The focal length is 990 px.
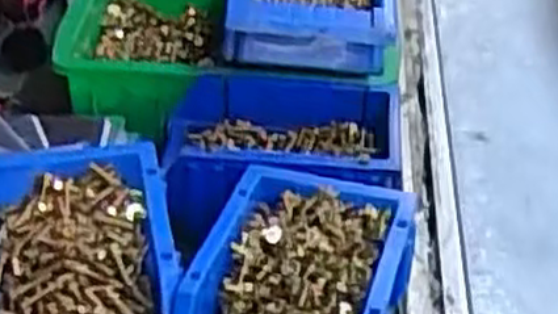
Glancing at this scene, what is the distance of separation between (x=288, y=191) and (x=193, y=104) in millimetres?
134

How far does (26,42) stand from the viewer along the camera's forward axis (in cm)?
82.5

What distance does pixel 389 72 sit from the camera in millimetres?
696

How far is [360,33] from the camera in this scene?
0.644m

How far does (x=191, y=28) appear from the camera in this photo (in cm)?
80.3

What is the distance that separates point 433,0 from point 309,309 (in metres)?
0.489

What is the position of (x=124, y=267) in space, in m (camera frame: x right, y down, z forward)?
(-0.083, 0.059, 0.545)

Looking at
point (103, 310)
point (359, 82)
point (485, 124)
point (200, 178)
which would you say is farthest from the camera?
point (485, 124)

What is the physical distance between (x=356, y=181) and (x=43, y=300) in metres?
0.187

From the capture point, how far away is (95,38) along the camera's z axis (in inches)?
30.97

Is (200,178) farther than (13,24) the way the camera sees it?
No

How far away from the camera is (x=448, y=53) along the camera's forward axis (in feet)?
2.872

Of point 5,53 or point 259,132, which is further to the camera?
point 5,53

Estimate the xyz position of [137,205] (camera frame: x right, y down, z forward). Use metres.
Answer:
(-0.081, 0.028, 0.580)

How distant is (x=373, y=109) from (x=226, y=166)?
0.127 metres

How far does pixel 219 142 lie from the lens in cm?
66.6

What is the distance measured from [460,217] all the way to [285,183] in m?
0.170

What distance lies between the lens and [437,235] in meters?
0.694

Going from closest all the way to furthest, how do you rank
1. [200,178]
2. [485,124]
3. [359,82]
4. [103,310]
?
[103,310]
[200,178]
[359,82]
[485,124]

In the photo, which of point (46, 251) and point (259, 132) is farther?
point (259, 132)

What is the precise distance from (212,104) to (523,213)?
233 millimetres

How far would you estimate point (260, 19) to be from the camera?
2.108 feet

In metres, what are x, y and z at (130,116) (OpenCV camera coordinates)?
(-0.102, -0.028, 0.700)
